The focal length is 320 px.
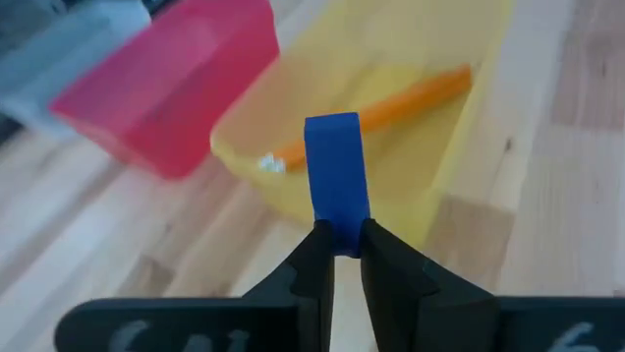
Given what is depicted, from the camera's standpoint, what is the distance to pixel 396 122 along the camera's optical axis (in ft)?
0.80

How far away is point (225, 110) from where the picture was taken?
277 millimetres

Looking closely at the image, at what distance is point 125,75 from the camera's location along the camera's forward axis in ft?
1.02

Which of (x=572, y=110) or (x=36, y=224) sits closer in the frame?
(x=572, y=110)

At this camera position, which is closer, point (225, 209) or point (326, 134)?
point (326, 134)

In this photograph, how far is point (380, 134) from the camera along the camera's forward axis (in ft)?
0.79

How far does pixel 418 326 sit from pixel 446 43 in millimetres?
251

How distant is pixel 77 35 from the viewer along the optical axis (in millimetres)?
430

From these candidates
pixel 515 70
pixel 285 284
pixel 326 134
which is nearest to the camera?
pixel 285 284

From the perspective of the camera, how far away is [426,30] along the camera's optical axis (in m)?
0.26

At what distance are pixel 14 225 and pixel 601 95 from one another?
19.01 inches

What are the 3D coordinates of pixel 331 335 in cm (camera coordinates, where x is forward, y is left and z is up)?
(16.5, -1.0, -8.3)

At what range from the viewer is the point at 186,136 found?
0.824ft

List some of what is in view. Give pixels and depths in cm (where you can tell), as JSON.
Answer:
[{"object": "red bin", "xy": [164, 88]}, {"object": "short stubby blue crayon", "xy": [335, 176], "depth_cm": 10.2}]

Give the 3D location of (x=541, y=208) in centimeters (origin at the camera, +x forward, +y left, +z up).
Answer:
(17.6, -12.9, -1.9)

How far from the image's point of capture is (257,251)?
0.21 meters

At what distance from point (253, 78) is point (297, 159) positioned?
4.78 inches

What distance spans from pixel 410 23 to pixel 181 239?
245mm
